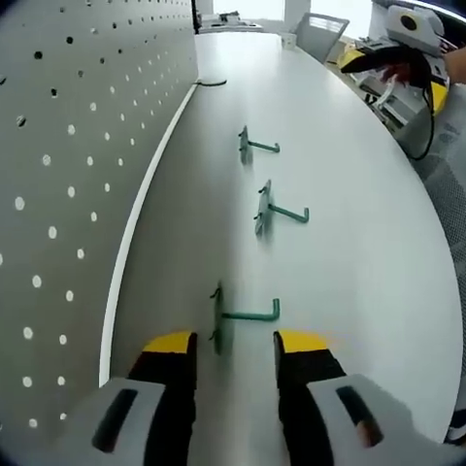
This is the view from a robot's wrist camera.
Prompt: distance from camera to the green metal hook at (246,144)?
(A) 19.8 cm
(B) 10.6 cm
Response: A

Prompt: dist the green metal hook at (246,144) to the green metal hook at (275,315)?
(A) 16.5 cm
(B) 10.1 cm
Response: A

